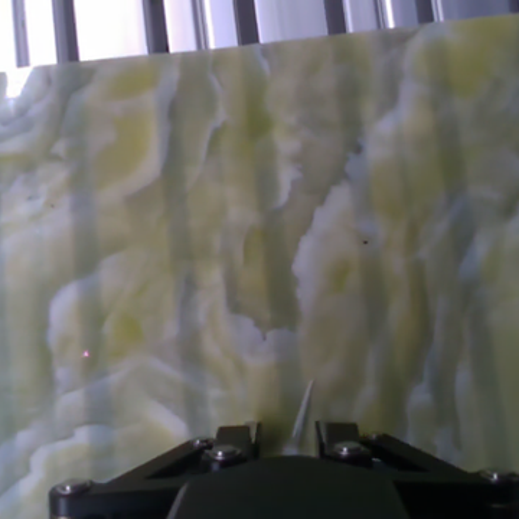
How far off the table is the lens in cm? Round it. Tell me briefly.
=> It's 27 cm up.
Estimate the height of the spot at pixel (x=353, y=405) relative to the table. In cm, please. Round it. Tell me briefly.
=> It's 0 cm up.
